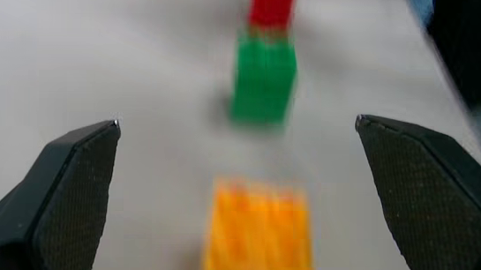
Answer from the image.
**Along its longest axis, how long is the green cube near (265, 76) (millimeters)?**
About 46 mm, I think.

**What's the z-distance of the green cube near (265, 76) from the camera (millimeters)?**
About 174 mm from the camera.

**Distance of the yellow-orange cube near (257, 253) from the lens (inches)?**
That's 4.2 in.

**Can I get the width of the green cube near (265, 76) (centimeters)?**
I'd put it at 3.0 cm.

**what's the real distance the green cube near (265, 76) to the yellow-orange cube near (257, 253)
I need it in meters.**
Just about 0.092 m.

